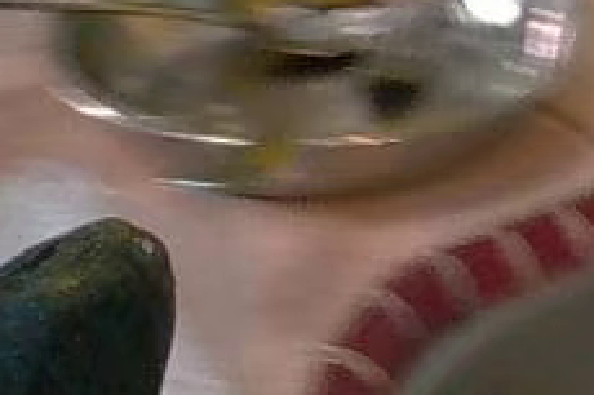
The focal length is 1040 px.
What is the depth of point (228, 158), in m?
0.26
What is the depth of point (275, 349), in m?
0.23
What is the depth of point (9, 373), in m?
0.07
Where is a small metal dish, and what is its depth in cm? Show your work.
Location: (378, 99)
Edges: (121, 126), (586, 15)
Span in the image = √((586 - 121)² + (126 - 15)²) = 478 px
Physical span ≈ 13.0 cm
Distance = focal length · physical span / span in the image = 1040 · 13.0 / 478 = 28.3 cm
